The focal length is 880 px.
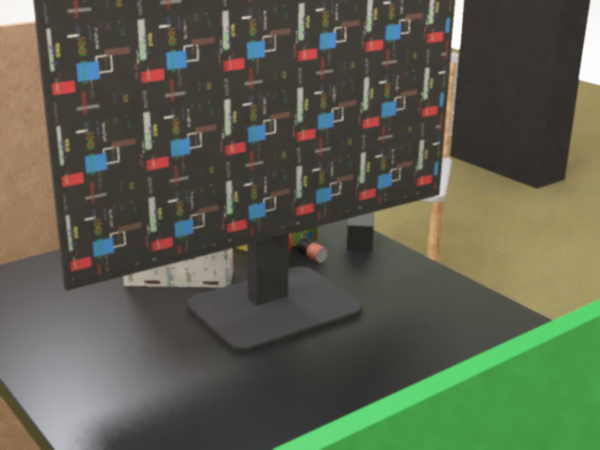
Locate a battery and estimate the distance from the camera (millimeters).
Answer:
(312, 249), 1426 millimeters

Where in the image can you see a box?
(360, 232)

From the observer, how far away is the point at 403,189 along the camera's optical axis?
134.5 cm

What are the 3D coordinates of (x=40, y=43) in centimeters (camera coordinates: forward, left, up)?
(96.2, 28.5, 19.9)

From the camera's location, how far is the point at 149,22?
1.02 m

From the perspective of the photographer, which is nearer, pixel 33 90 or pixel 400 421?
pixel 400 421

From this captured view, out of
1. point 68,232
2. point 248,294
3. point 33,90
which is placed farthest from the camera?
point 33,90

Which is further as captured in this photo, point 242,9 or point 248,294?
point 248,294

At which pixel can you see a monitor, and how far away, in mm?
[237, 138], 1145 mm

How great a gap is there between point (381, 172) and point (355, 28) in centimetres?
22.8

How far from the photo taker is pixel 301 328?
1219mm

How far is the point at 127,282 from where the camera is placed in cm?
134.6

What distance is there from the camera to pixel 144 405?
3.501 ft

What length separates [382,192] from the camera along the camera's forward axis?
52.04 inches

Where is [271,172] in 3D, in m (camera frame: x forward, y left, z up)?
(1.195, 0.039, 0.072)

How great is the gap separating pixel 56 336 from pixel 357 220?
0.53 m

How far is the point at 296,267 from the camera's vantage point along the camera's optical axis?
1392mm

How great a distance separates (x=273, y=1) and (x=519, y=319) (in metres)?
0.57

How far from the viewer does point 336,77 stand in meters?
1.20

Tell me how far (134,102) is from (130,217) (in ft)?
0.48
